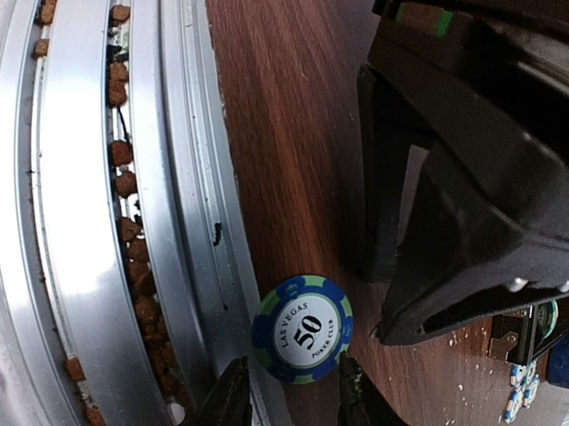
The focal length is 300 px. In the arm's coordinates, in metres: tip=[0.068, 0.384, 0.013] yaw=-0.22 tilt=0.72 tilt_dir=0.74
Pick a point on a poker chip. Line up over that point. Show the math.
Poker chip: at (303, 323)
Where the gripper would land: (291, 370)
Error right in the image ≈ 0.006 m
Error up in the image ≈ 0.017 m
Image right, in the arm's axes = (cos(yaw), sin(yaw)) = (cos(-0.22), sin(-0.22)) = (0.976, -0.218)
Image up, in the arm's axes = (-sin(yaw), cos(yaw)) = (0.218, 0.976)
Move = error right · image right + error up · image up = 0.006 · (0.976, -0.218) + 0.017 · (0.218, 0.976) = (0.010, 0.015) m
Goal = tip + move = (0.068, 0.384) + (0.010, 0.015) = (0.078, 0.399) m
Distance to move = √(0.010² + 0.015²) = 0.018 m
Already lined up (within 0.02 m)? 0.018 < 0.02, so yes
